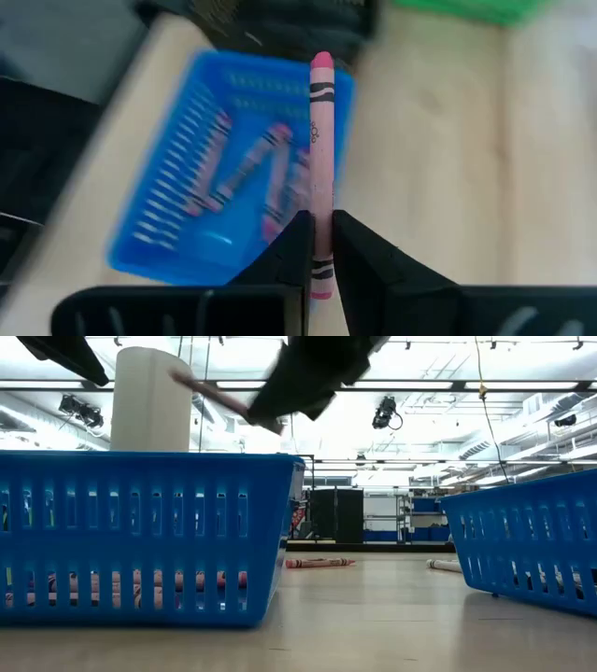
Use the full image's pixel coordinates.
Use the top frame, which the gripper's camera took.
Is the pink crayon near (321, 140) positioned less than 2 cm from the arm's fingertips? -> no
